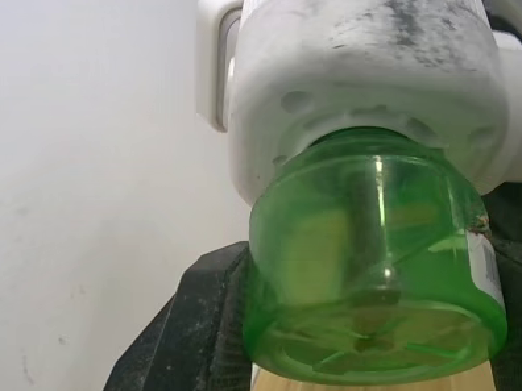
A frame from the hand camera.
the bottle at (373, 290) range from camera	7 centimeters
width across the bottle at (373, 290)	4 centimeters
